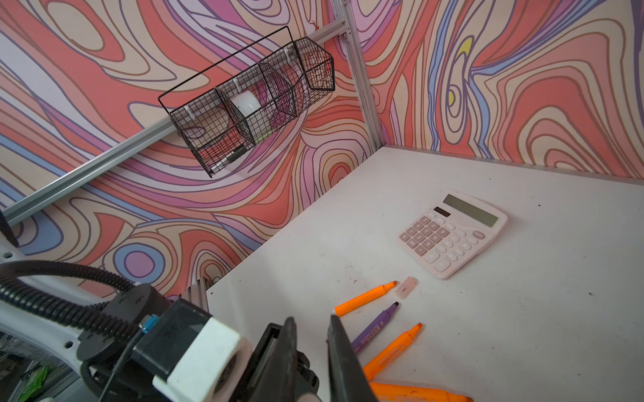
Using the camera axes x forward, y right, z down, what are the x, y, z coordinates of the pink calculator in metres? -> (0.399, 0.268, 0.045)
